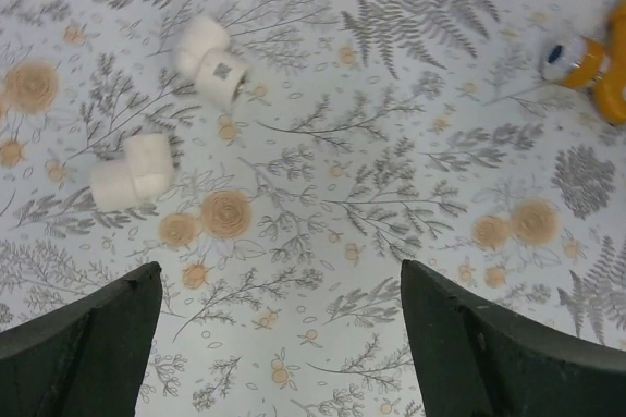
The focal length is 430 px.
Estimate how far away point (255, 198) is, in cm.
34.5
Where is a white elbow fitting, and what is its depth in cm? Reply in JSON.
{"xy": [133, 180], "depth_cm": 30.5}
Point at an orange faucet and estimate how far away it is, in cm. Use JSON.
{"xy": [578, 62], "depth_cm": 32.8}
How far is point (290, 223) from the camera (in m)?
0.347
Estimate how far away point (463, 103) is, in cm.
35.8
